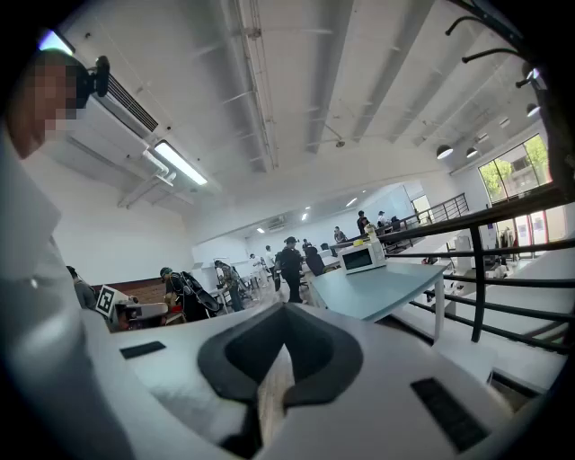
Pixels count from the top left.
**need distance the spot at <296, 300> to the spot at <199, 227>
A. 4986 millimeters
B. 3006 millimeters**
B

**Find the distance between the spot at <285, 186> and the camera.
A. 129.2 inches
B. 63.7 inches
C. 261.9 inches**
A

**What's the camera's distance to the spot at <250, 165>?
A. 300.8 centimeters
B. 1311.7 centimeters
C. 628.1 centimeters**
A

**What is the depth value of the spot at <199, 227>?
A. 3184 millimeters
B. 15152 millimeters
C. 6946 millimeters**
A

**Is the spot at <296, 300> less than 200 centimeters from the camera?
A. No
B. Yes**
A

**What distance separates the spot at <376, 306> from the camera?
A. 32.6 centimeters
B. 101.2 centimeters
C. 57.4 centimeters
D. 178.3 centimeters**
C

